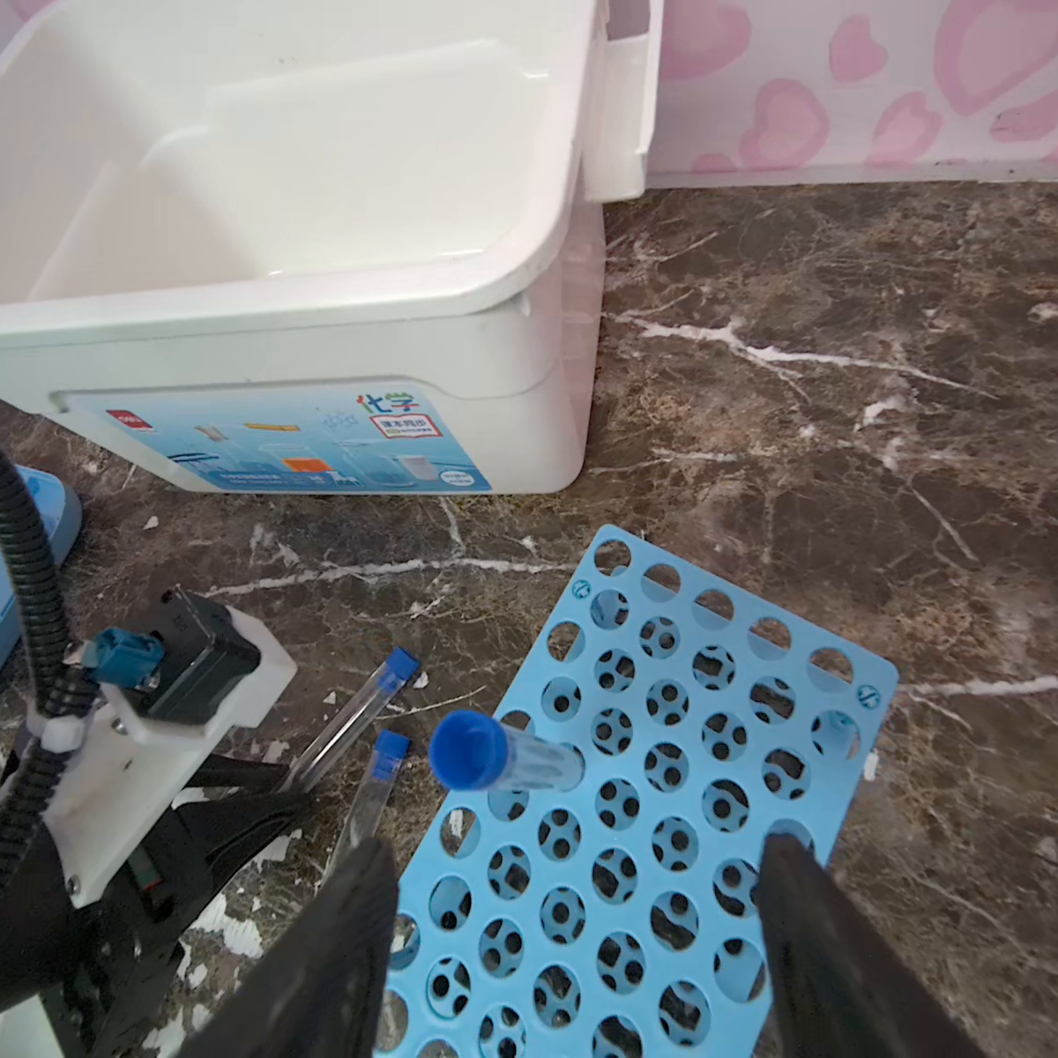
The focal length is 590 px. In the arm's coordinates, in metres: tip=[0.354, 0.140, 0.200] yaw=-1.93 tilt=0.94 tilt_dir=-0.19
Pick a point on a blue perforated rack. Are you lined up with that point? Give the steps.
Blue perforated rack: pixel (579, 942)
Spot straight below the gripper: (645, 855)
Offset right in the picture ≈ -0.024 m
Offset up in the picture ≈ -0.025 m
Picture right, in the arm's axes = (cos(yaw), sin(yaw)) = (cos(-1.93), sin(-1.93)) = (-0.352, -0.936)
Picture up, in the arm's axes = (-sin(yaw), cos(yaw)) = (0.936, -0.352)
Move = offset right · picture right + offset up · picture up = -0.024 · (-0.352, -0.936) + (-0.025) · (0.936, -0.352) = (-0.015, 0.031) m
New position = tip + move = (0.354, 0.140) + (-0.015, 0.031) = (0.339, 0.171) m
Distance to move = √((-0.015)² + 0.031²) = 0.034 m
Lined up (within 0.02 m)? 0.034 ≥ 0.02, so no
